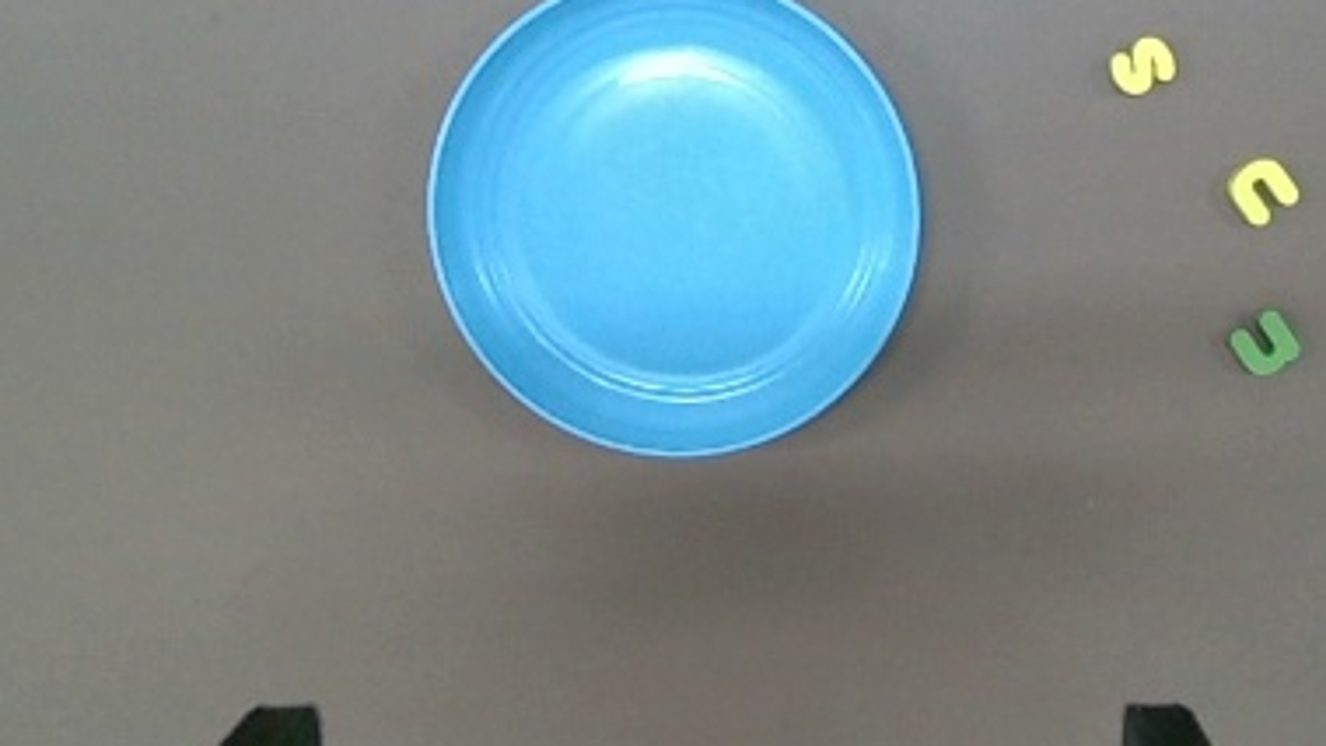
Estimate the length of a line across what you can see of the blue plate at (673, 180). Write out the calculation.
Real span: about 19.8 cm
Edges: (428, 211), (918, 211)
Span in the image = 918 - 428 = 490 px
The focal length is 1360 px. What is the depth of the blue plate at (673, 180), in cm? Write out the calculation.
Distance from the camera = focal length * real span / span in the image = 1360 * 19.8 / 490 = 55.0 cm
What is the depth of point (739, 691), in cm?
59.6
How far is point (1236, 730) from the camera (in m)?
0.592
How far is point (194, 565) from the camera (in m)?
0.595
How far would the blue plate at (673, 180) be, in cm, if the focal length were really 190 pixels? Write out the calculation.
Distance from the camera = focal length * real span / span in the image = 190 * 19.8 / 490 = 7.7 cm
